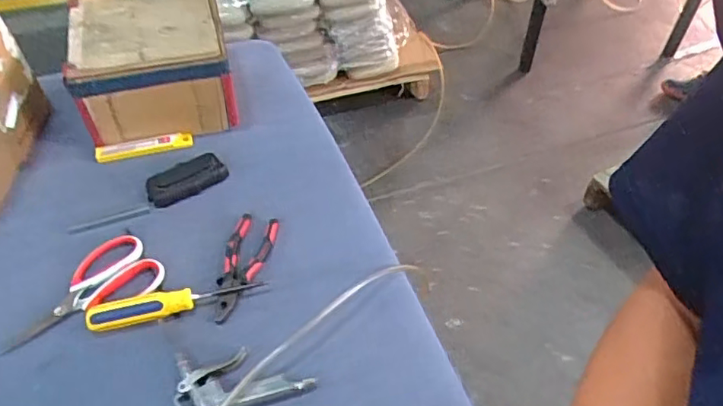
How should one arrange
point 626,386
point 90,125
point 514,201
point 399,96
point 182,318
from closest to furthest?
point 626,386, point 182,318, point 90,125, point 514,201, point 399,96

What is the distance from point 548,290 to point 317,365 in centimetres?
110.8

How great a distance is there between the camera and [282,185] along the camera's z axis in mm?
817

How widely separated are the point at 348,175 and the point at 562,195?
1.07m

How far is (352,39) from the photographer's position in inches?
71.00

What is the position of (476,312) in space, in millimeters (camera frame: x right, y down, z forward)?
(309, 292, 1516)

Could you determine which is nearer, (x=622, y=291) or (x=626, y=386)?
(x=626, y=386)

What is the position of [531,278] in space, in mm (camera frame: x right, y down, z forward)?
(477, 212, 1588)

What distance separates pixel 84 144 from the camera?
2.786 ft

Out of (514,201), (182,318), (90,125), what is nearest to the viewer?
(182,318)

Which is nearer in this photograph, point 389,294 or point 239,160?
point 389,294

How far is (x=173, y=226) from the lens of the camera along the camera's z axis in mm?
747

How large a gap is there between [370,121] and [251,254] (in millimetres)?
1391

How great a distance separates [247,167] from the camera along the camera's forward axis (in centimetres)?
83.3

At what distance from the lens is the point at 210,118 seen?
860 millimetres

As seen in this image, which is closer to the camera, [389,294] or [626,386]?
[626,386]

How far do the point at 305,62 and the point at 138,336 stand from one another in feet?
4.60

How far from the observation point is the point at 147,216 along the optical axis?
75.7cm

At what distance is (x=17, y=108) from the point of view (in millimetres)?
809

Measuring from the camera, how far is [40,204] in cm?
78.1

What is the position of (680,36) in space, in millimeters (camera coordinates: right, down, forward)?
(1165, -607, 2065)

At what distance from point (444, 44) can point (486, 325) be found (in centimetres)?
114.5

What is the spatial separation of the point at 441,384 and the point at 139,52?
23.82 inches
